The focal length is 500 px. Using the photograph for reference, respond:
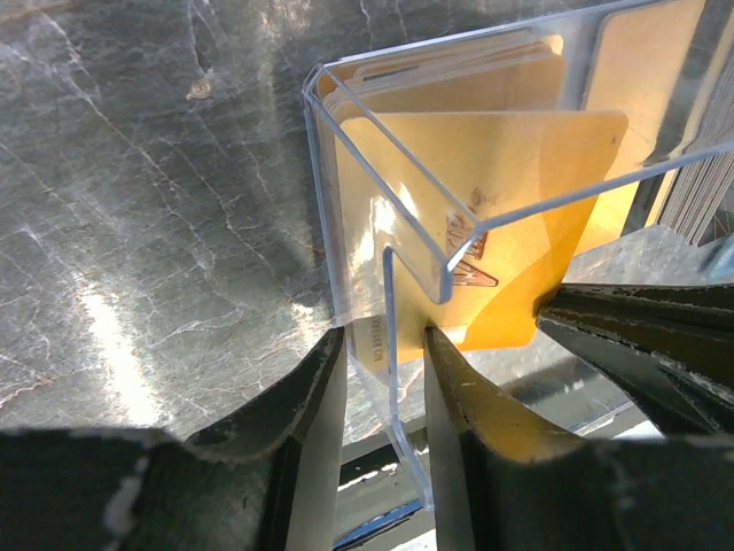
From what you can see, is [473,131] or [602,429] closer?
[473,131]

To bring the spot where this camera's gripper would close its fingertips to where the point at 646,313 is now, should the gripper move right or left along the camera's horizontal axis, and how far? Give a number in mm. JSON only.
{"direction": "right", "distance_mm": 57}

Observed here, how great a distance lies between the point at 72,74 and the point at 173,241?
0.041m

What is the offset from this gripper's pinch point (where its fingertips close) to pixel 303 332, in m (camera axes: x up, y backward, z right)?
(0.001, -0.009, -0.026)

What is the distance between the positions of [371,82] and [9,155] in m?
0.070

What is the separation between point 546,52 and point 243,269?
0.308 feet

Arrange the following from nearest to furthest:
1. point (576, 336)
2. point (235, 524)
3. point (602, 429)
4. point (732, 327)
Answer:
point (235, 524) → point (732, 327) → point (576, 336) → point (602, 429)

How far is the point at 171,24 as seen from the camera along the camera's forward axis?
0.295 ft

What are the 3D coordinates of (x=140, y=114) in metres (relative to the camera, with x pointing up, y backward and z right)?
(0.031, -0.098, -0.043)

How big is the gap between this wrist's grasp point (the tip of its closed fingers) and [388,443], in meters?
0.107

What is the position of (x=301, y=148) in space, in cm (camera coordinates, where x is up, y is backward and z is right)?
(2.9, -11.6, -1.5)

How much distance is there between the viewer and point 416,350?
0.151 m

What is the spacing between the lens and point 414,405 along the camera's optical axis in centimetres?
22.1

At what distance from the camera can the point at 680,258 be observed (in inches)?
9.56

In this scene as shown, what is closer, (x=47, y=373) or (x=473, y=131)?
(x=473, y=131)

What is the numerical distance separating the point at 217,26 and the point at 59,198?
0.046 metres

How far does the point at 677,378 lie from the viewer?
0.102 meters

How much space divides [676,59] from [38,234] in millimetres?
171

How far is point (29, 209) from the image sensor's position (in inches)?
3.96

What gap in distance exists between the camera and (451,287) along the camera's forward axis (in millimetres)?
129

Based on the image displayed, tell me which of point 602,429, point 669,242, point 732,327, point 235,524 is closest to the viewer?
point 235,524

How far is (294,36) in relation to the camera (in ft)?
0.327

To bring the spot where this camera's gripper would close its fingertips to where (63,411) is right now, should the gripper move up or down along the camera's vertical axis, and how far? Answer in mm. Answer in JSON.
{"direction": "down", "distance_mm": 18}

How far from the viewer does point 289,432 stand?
7.5cm

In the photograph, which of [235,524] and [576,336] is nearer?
[235,524]

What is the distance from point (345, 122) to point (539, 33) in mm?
56

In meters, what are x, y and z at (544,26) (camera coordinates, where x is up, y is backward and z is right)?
(0.061, -0.119, 0.043)
